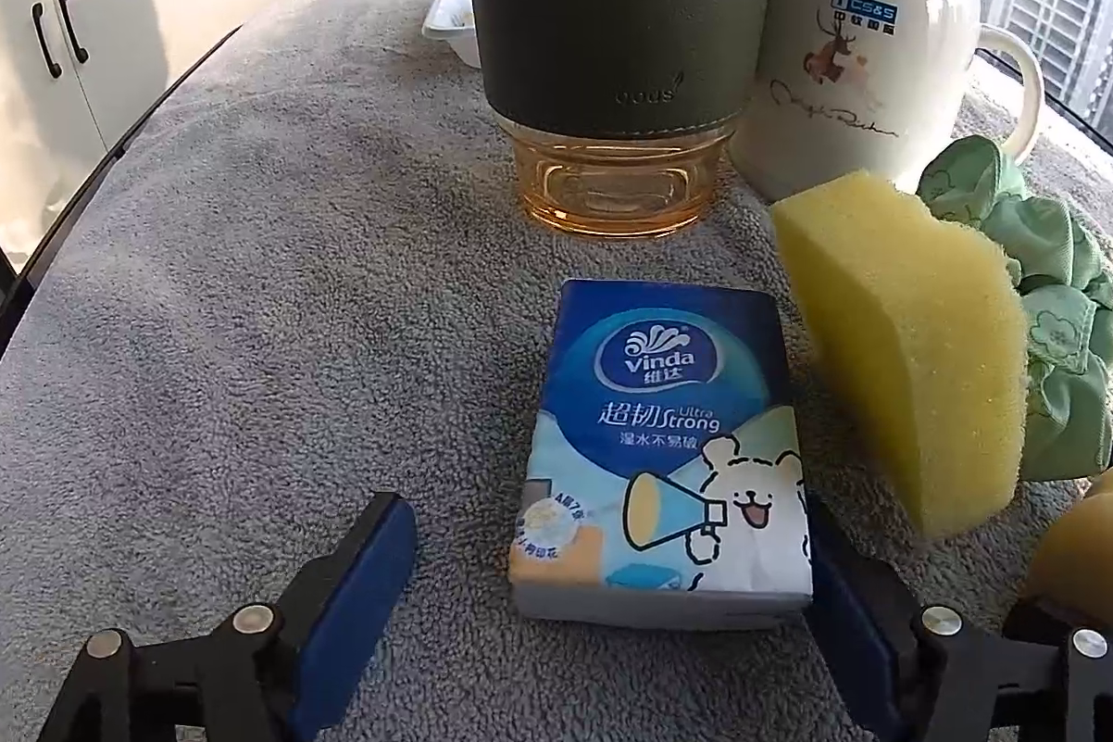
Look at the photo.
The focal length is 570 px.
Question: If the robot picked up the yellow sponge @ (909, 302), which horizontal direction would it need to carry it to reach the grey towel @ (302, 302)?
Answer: left

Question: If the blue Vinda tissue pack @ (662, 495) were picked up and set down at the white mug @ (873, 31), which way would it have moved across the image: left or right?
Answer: right

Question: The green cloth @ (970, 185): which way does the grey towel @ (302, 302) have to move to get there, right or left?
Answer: right

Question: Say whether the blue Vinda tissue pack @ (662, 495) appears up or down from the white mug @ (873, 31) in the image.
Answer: down

